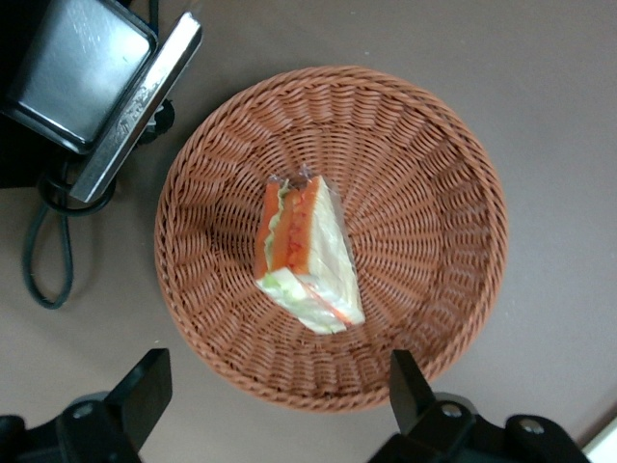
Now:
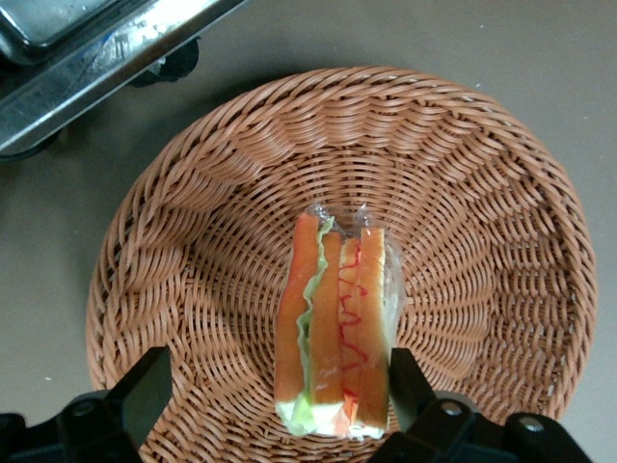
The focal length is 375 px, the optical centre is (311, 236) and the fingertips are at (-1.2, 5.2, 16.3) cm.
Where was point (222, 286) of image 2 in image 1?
[238, 249]
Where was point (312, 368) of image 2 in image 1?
[271, 260]
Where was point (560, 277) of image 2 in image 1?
[474, 186]
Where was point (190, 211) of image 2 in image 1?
[200, 206]
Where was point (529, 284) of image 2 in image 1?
[460, 199]
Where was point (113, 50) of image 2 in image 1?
[122, 130]
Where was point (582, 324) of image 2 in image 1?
[495, 221]
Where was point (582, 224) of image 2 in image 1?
[479, 148]
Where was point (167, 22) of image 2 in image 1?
[142, 104]
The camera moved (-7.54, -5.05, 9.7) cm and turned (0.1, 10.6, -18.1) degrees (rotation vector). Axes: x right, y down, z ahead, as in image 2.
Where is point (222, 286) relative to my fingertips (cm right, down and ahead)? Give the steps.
In image 1: (238, 249)
Lens distortion: small
Without the rotation = (238, 249) rotated by (-0.1, -10.6, 18.1) degrees = (163, 214)
Shift in y = 214 - 286 = -72 px
Pixels from centre = 214 - 236 = -22 px
Depth = (focal length * move down - pixels from centre * move ahead) / shift = (375 * (-5.05) - (-22) * 9.7) / (-72) = (-1893.75 - (-213.4)) / (-72) = -1680.35 / (-72) = 23.3 cm
Right of the camera = (x - centre x) * depth / focal length = (222 - 311) * 23.3 / 375 = -5.5 cm
Down from the camera = (y - centre y) * depth / focal length = (286 - 236) * 23.3 / 375 = 3.1 cm
From the fingertips = (right, down, depth) - fingertips = (-5.5, 3.1, 23.3) - (-1.2, 5.2, 16.3) = (-4.3, -2.1, 7.0) cm
Between the fingers? no
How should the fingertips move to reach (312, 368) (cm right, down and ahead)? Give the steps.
In image 1: (271, 260)
Lens distortion: small
Without the rotation = (271, 260) rotated by (-0.1, -10.6, 18.1) degrees = (194, 236)
Shift in y = 236 - 368 = -132 px
Pixels from centre = 236 - 236 = 0 px
Depth = (focal length * move down - pixels from centre * move ahead) / shift = (375 * (-5.05) - 0 * 9.7) / (-132) = (-1893.75 - 0) / (-132) = -1893.75 / (-132) = 14.3 cm
Right of the camera = (x - centre x) * depth / focal length = (312 - 311) * 14.3 / 375 = 0.0 cm
Down from the camera = (y - centre y) * depth / focal length = (368 - 236) * 14.3 / 375 = 5.0 cm
From the fingertips = (right, down, depth) - fingertips = (0.0, 5.0, 14.3) - (-1.2, 5.2, 16.3) = (1.2, -0.2, -2.0) cm
Between the fingers? yes
